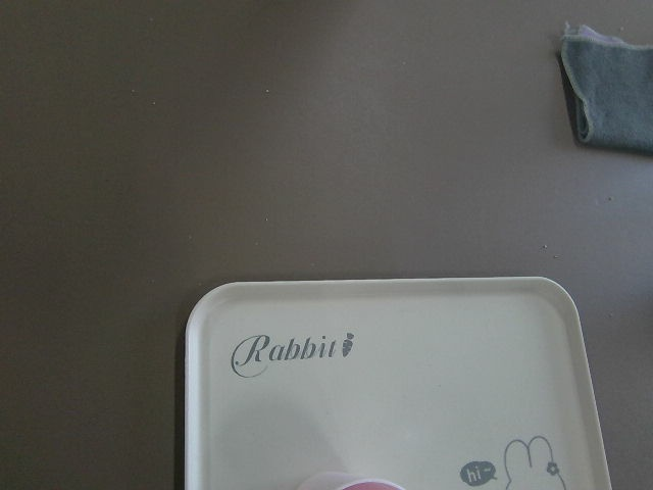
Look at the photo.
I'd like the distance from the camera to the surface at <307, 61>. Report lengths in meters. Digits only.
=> 0.397
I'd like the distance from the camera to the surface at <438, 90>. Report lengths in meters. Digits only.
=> 0.425
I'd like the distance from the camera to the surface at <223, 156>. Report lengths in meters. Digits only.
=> 0.356
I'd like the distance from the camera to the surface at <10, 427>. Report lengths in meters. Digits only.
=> 0.277
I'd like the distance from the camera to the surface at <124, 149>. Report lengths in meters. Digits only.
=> 0.338
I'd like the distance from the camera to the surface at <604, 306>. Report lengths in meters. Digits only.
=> 0.411
